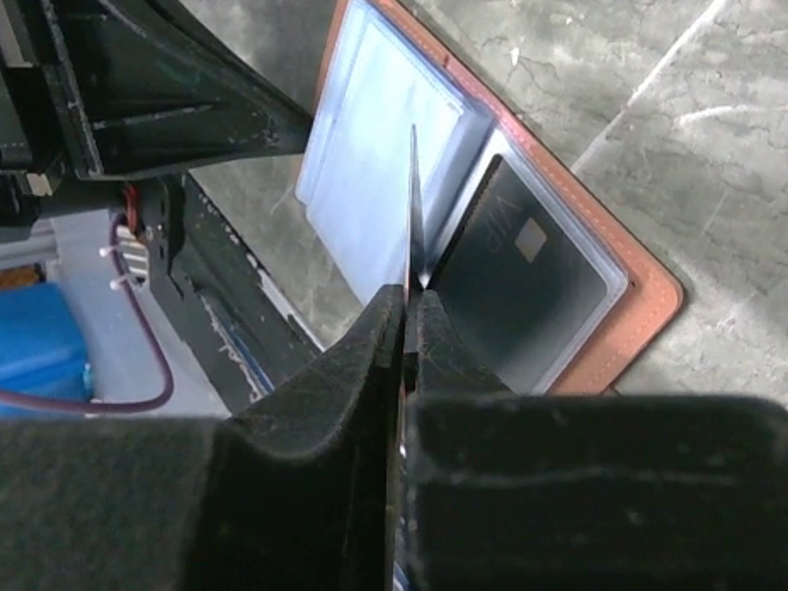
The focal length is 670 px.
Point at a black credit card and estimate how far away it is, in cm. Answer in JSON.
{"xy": [519, 290], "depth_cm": 19.4}
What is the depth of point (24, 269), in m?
0.91
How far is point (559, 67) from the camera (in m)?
0.18
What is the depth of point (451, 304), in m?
0.22
